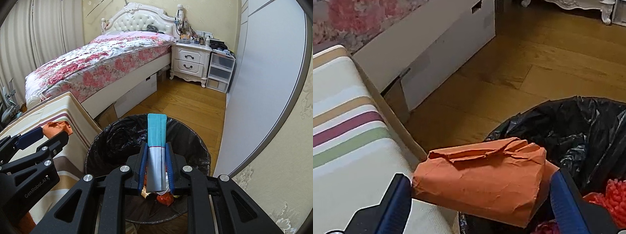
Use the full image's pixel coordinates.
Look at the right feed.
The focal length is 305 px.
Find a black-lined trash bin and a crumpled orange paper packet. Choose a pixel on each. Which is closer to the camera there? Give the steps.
Black-lined trash bin: at (600, 118), depth ≈ 32.7 cm
Crumpled orange paper packet: at (482, 179), depth ≈ 11.2 cm
Comparison: 11.2 < 32.7
Closer to the camera: crumpled orange paper packet
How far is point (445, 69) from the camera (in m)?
1.230
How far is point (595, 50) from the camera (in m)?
1.405
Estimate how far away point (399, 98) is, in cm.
100.9
